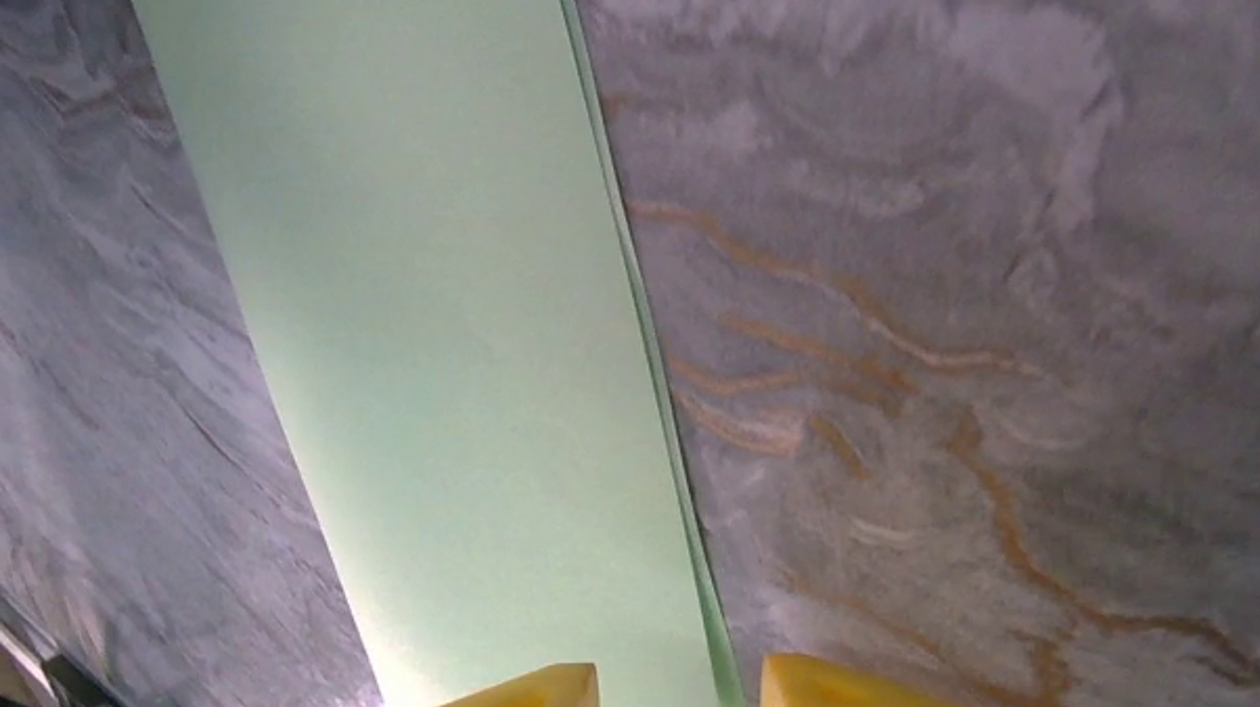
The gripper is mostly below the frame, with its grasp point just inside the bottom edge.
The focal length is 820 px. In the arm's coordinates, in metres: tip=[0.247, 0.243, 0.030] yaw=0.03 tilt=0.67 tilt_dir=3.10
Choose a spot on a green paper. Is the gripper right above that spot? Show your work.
Green paper: pixel (365, 61)
Spot straight below the gripper: (756, 624)
Gap right in the picture ≈ -0.062 m
Gap up in the picture ≈ 0.068 m
Picture right, in the arm's axes = (cos(yaw), sin(yaw)) = (cos(0.03), sin(0.03)) = (1.000, 0.030)
Picture up, in the arm's axes = (-sin(yaw), cos(yaw)) = (-0.030, 1.000)
Move = gap right × picture right + gap up × picture up = -0.062 × (1.000, 0.030) + 0.068 × (-0.030, 1.000) = (-0.064, 0.066) m
Goal = tip + move = (0.247, 0.243) + (-0.064, 0.066) = (0.183, 0.309) m
Distance to move = √((-0.064)² + 0.066²) = 0.092 m
Lined up (within 0.02 m)? 0.092 ≥ 0.02, so no
